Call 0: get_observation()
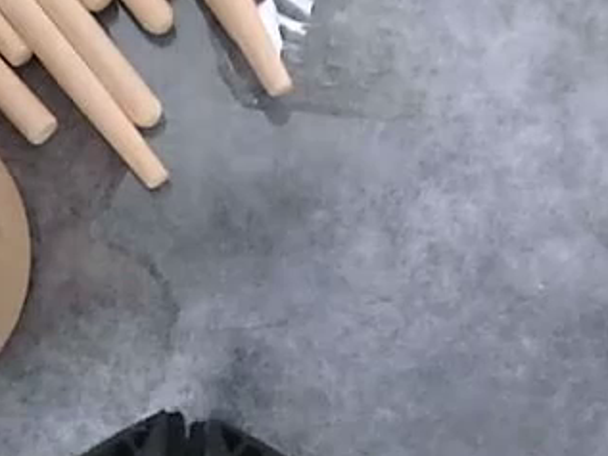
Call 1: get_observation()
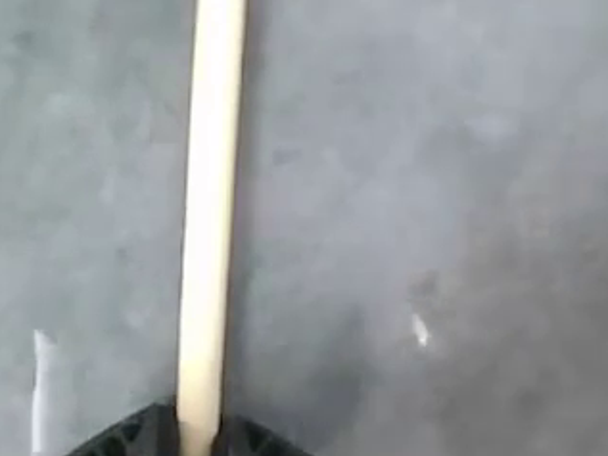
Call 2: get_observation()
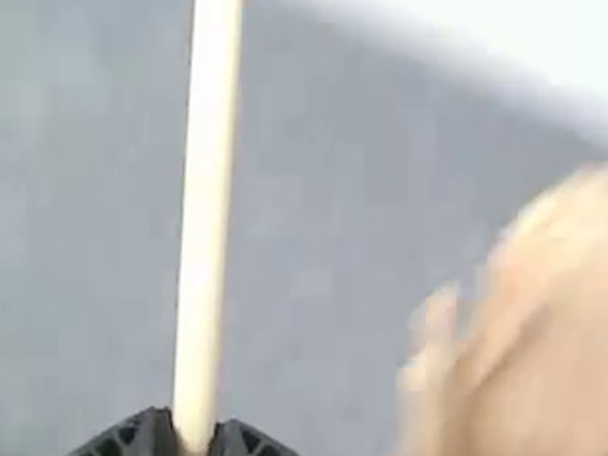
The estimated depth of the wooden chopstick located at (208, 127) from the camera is 4.6 inches.
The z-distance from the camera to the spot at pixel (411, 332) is 15.7 inches.
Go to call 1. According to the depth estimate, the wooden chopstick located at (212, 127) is 4.3 inches from the camera.
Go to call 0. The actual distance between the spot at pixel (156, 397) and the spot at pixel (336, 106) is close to 2.3 inches.
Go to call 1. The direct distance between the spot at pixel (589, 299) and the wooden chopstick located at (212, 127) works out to 2.3 inches.
